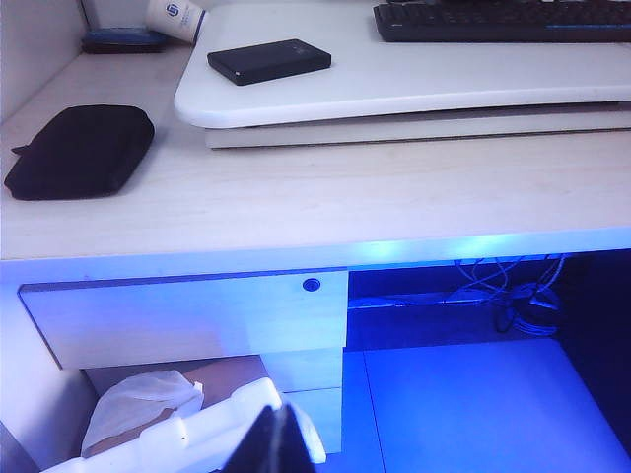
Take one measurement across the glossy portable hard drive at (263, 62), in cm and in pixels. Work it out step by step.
True span: about 12.5 cm
Opposite edges: (216, 70), (327, 52)
Span in pixels = sqrt((327 - 216)^2 + (70 - 52)^2) = 112 px
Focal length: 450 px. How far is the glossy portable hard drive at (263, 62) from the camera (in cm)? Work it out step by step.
Distance from the camera = focal length * true span / span in pixels = 450 * 12.5 / 112 = 50.2 cm
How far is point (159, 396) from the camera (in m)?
0.596
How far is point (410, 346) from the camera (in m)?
1.202
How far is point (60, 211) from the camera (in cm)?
38.9
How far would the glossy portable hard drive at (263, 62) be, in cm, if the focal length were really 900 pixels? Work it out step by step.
Distance from the camera = focal length * true span / span in pixels = 900 * 12.5 / 112 = 100.4 cm
